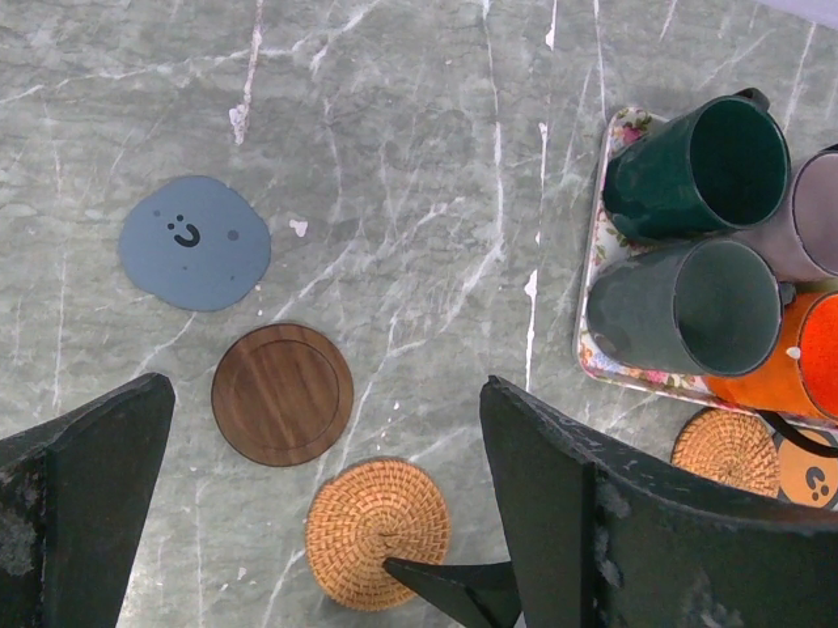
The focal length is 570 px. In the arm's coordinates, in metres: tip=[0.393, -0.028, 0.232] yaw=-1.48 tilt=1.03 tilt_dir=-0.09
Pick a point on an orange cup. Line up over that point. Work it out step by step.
Orange cup: pixel (822, 378)
Where the gripper would land: (236, 381)
Error right in the image ≈ 0.393 m
Error up in the image ≈ 0.006 m
Image right, in the arm's axes = (cos(yaw), sin(yaw)) = (cos(-1.48), sin(-1.48)) = (0.091, -0.996)
Image up, in the arm's axes = (-sin(yaw), cos(yaw)) = (0.996, 0.091)
Move = error right × image right + error up × image up = 0.393 × (0.091, -0.996) + 0.006 × (0.996, 0.091) = (0.042, -0.391) m
New position = tip + move = (0.393, -0.028) + (0.042, -0.391) = (0.435, -0.419) m
Distance to move = √(0.042² + (-0.391)²) = 0.393 m
Lined up before moving (within 0.02 m)? 0.393 ≥ 0.02, so no
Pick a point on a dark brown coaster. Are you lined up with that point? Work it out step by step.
Dark brown coaster: pixel (283, 386)
Where the gripper would land: (236, 381)
Error right in the image ≈ 0.029 m
Error up in the image ≈ -0.003 m
Image right, in the arm's axes = (cos(yaw), sin(yaw)) = (cos(-1.48), sin(-1.48)) = (0.091, -0.996)
Image up, in the arm's axes = (-sin(yaw), cos(yaw)) = (0.996, 0.091)
Move = error right × image right + error up × image up = 0.029 × (0.091, -0.996) + (-0.003) × (0.996, 0.091) = (0.000, -0.029) m
New position = tip + move = (0.393, -0.028) + (0.000, -0.029) = (0.393, -0.057) m
Distance to move = √(0.000² + (-0.029)²) = 0.029 m
Lined up (within 0.02 m)? 0.029 ≥ 0.02, so no
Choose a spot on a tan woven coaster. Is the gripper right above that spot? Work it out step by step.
Tan woven coaster: pixel (380, 517)
Where the gripper would land: (236, 381)
Error right in the image ≈ 0.096 m
Error up in the image ≈ -0.088 m
Image right, in the arm's axes = (cos(yaw), sin(yaw)) = (cos(-1.48), sin(-1.48)) = (0.091, -0.996)
Image up, in the arm's axes = (-sin(yaw), cos(yaw)) = (0.996, 0.091)
Move = error right × image right + error up × image up = 0.096 × (0.091, -0.996) + (-0.088) × (0.996, 0.091) = (-0.079, -0.104) m
New position = tip + move = (0.393, -0.028) + (-0.079, -0.104) = (0.314, -0.132) m
Distance to move = √((-0.079)² + (-0.104)²) = 0.131 m
Lined up (within 0.02 m)? 0.131 ≥ 0.02, so no
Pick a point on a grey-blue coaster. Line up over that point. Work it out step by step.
Grey-blue coaster: pixel (194, 238)
Where the gripper would land: (236, 381)
Error right in the image ≈ -0.029 m
Error up in the image ≈ 0.088 m
Image right, in the arm's axes = (cos(yaw), sin(yaw)) = (cos(-1.48), sin(-1.48)) = (0.091, -0.996)
Image up, in the arm's axes = (-sin(yaw), cos(yaw)) = (0.996, 0.091)
Move = error right × image right + error up × image up = -0.029 × (0.091, -0.996) + 0.088 × (0.996, 0.091) = (0.085, 0.037) m
New position = tip + move = (0.393, -0.028) + (0.085, 0.037) = (0.478, 0.009) m
Distance to move = √(0.085² + 0.037²) = 0.093 m
Lined up before moving (within 0.02 m)? 0.093 ≥ 0.02, so no
